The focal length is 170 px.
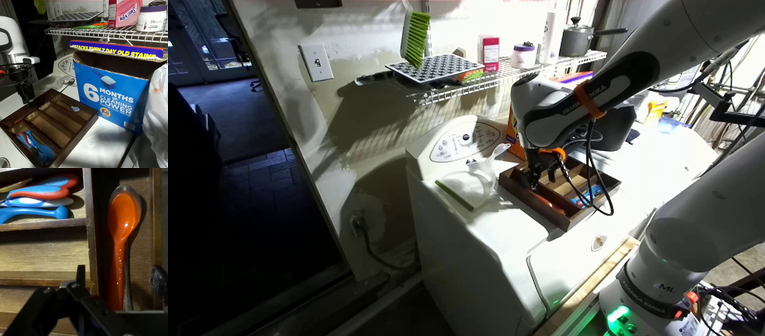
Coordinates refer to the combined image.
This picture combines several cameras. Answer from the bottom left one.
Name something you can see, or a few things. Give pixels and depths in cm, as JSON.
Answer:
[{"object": "brown wooden drawer", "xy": [90, 237], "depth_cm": 18.9}, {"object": "metal spoon", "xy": [128, 294], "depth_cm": 22.9}, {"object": "orange spoon", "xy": [124, 214], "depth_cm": 20.6}]

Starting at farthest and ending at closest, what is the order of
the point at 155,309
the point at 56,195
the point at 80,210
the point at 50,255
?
the point at 50,255 → the point at 80,210 → the point at 56,195 → the point at 155,309

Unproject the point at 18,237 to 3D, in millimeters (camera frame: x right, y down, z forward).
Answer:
(-100, -22, 266)

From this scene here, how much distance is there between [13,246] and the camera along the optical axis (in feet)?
0.886

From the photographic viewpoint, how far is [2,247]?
0.276 metres

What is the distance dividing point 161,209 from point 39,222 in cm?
13.4

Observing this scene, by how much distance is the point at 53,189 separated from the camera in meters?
0.212

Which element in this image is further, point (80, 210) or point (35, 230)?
point (35, 230)

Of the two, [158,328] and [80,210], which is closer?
[158,328]

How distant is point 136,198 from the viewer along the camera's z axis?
0.199 m

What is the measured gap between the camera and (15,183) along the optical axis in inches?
9.75

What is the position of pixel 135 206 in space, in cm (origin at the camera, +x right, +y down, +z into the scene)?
(6.0, -5.4, 20.1)

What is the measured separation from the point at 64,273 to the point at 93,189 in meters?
0.116

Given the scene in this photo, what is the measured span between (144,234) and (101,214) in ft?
0.197

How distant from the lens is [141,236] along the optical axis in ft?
0.707

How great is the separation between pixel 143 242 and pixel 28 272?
0.170 metres

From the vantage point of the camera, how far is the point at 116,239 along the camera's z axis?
0.715 ft

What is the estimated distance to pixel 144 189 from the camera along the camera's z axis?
20.6 cm
